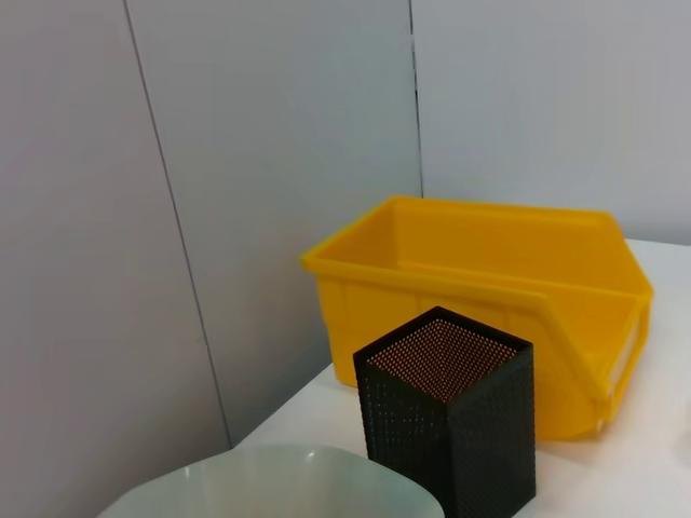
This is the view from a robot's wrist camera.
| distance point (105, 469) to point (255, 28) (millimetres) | 348 |
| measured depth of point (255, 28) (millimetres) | 526 |
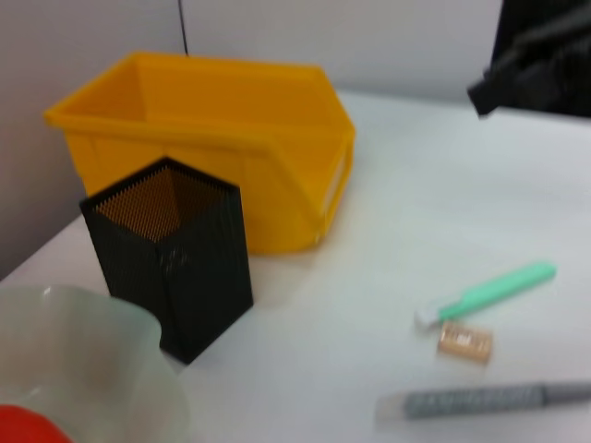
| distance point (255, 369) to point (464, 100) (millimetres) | 496 |
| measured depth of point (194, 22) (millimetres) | 756 |
